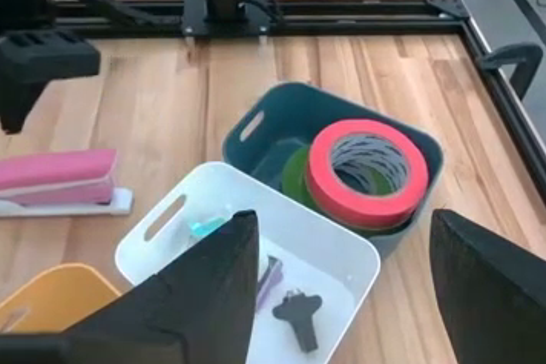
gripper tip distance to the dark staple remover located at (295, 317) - 36.8 cm
